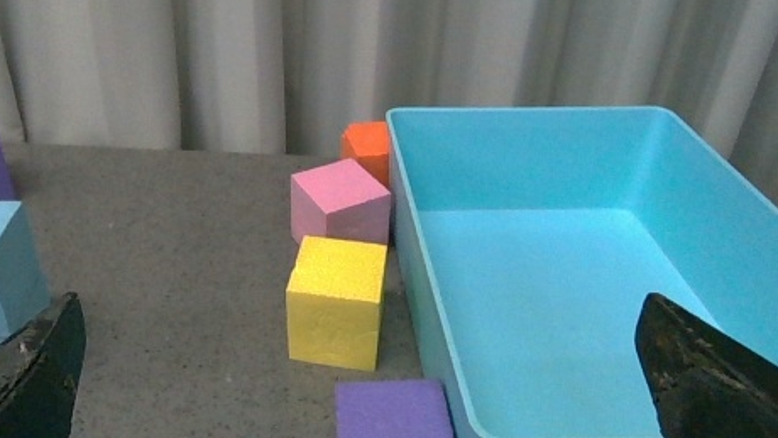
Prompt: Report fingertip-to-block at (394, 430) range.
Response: The fingertips are 272 mm from the block at (394, 430).

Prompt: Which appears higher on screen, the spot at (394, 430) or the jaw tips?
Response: In the photo, the jaw tips appear higher than the spot at (394, 430).

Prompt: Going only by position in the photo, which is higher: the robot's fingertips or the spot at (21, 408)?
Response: The robot's fingertips are higher in the photo.

